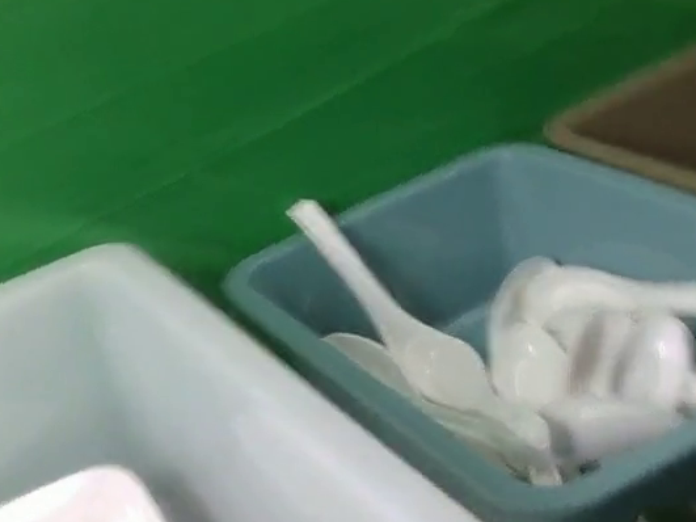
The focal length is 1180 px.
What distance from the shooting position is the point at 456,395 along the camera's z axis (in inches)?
25.32

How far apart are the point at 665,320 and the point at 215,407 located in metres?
0.25

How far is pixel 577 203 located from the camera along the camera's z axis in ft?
2.33

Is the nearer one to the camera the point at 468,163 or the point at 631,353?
the point at 631,353

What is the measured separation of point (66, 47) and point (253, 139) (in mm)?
124

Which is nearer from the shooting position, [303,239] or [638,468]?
[638,468]

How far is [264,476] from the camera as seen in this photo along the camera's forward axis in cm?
49.5

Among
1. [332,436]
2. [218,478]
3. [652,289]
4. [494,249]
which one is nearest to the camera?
[332,436]

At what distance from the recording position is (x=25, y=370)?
0.61 meters

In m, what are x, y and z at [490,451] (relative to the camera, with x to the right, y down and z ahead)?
(0.069, 0.092, 0.573)

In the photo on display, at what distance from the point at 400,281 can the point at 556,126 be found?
0.14 m

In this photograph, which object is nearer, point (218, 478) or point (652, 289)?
point (218, 478)

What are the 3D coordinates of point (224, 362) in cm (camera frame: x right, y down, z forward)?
(-5.2, 4.3, 49.6)

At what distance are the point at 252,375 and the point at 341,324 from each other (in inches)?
8.86

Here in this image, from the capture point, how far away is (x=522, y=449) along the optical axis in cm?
56.9

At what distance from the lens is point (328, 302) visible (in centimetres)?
69.7

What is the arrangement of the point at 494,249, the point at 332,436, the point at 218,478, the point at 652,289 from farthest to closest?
the point at 494,249 > the point at 652,289 > the point at 218,478 > the point at 332,436

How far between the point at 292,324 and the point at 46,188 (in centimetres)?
15.3

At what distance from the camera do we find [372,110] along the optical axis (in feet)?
2.36

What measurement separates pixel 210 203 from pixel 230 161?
27 millimetres

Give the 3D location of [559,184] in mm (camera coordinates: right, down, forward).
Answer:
(126, -46, 717)

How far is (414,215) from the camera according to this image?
0.72m

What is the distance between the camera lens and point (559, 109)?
2.600ft
